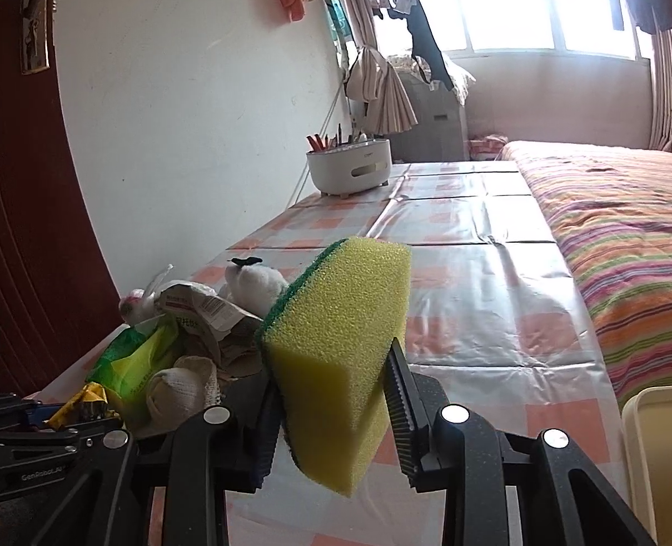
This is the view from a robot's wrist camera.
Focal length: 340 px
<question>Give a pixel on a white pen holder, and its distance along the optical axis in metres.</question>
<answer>(347, 170), 0.788m</answer>
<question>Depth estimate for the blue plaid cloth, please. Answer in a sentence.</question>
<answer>The camera can't see the blue plaid cloth from here.</answer>
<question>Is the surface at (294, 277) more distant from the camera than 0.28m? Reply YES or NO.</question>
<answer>YES</answer>
